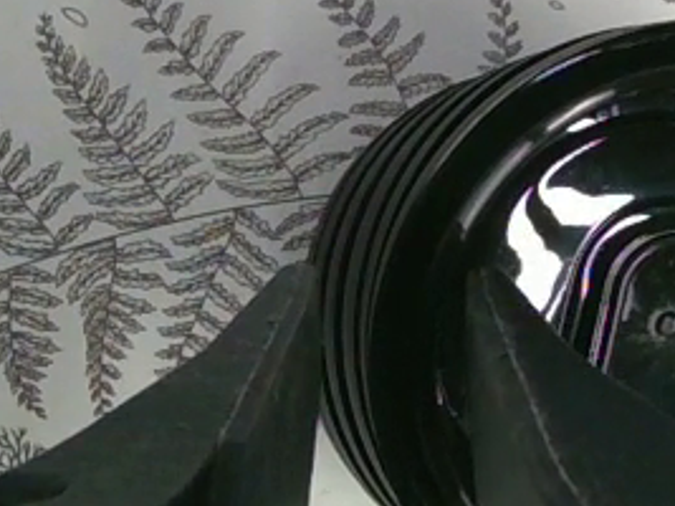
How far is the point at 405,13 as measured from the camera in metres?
0.217

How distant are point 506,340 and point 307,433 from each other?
2.6cm

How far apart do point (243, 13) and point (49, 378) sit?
0.077 meters

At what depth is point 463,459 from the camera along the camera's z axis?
15.4cm

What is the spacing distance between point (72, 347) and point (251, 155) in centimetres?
4.8

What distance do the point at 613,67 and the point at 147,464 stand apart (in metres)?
0.090

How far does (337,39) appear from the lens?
214mm

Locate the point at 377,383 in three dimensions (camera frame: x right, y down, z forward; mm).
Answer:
(6, 17, 151)

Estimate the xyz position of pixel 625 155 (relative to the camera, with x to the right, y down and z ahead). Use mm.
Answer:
(41, -14, 150)

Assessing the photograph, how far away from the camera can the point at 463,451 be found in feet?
0.504

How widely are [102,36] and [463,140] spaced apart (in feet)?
0.295

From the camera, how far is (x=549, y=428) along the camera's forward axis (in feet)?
0.291

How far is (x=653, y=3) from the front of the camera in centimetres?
22.7

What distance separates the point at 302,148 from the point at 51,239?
0.050 metres

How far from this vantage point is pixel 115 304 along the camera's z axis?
20.8cm

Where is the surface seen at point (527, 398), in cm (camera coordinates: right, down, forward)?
(1.7, 1.3, 9.6)

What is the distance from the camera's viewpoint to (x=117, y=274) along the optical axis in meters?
0.208

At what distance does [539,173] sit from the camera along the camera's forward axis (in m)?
0.148
